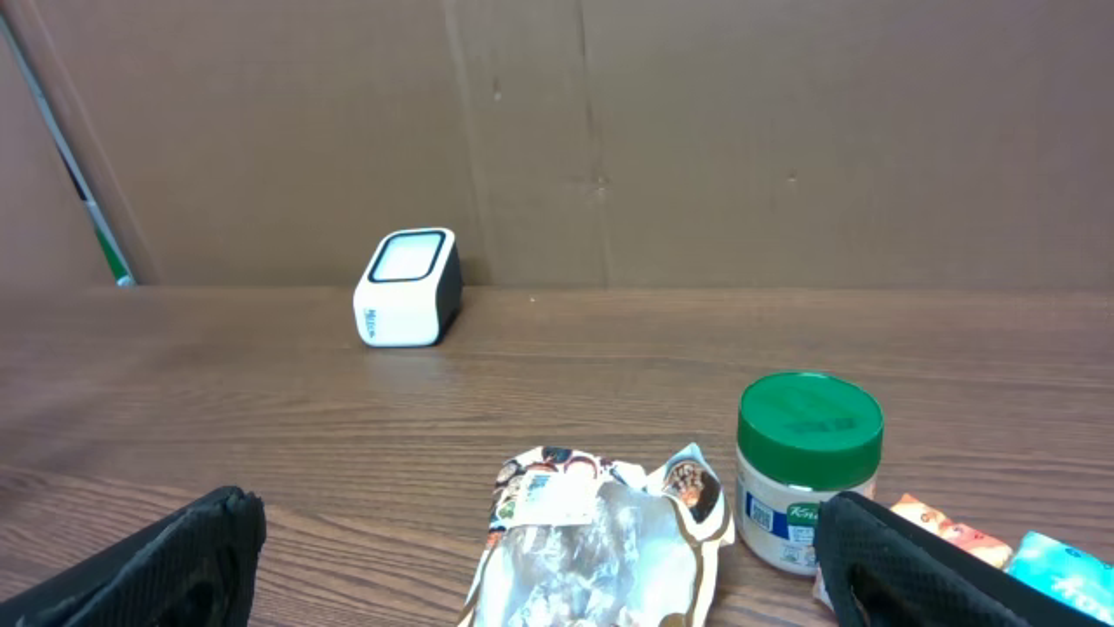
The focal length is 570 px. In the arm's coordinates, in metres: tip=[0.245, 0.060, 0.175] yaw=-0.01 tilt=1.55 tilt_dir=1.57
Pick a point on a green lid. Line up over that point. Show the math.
Green lid: at (810, 417)
Spot straight below the gripper: below the picture
Gap right in the picture ≈ 0.110 m
Gap up in the picture ≈ 0.152 m
Picture right, in the arm's axes = (cos(yaw), sin(yaw)) = (cos(-0.01), sin(-0.01)) = (1.000, -0.010)
Picture up, in the arm's axes = (-sin(yaw), cos(yaw)) = (0.010, 1.000)
Move = gap right × picture right + gap up × picture up = 0.110 × (1.000, -0.010) + 0.152 × (0.010, 1.000) = (0.112, 0.151) m
New position = tip + move = (0.245, 0.060) + (0.112, 0.151) = (0.357, 0.211) m
Distance to move = √(0.112² + 0.151²) = 0.188 m
Already lined up (within 0.02 m)? 0.188 ≥ 0.02, so no
